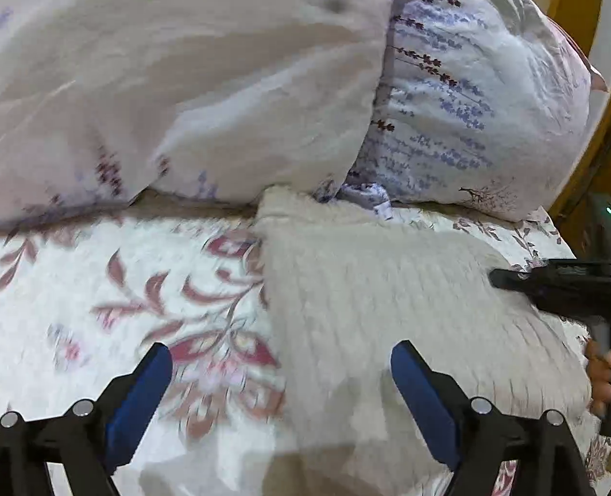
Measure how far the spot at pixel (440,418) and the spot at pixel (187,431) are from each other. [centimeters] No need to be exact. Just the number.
13
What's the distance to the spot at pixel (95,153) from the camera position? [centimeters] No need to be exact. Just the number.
18
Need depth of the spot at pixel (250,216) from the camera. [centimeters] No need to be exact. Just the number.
25
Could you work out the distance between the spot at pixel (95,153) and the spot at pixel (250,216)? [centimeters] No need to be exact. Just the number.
14
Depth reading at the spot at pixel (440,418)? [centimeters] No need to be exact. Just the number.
7
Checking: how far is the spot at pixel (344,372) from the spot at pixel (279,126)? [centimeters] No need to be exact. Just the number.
17
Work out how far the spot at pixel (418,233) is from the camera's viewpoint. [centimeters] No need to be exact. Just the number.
24
